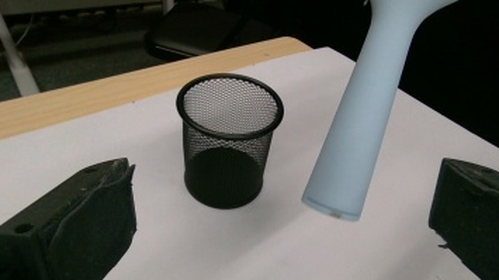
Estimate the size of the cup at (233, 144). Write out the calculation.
True size ≈ 12.8 cm
Edges: (226, 74), (240, 205)
Apparent size = √((240 − 226)² + (205 − 74)²) = 132 px
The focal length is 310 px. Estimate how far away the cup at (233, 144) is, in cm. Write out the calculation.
Distance = focal length × true size ÷ apparent size = 310 × 12.8 ÷ 132 = 30.1 cm
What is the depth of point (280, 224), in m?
0.303
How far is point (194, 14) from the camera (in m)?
1.118
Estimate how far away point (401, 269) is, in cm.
29.0
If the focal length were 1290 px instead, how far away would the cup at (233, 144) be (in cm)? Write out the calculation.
Distance = focal length × true size ÷ apparent size = 1290 × 12.8 ÷ 132 = 125.1 cm
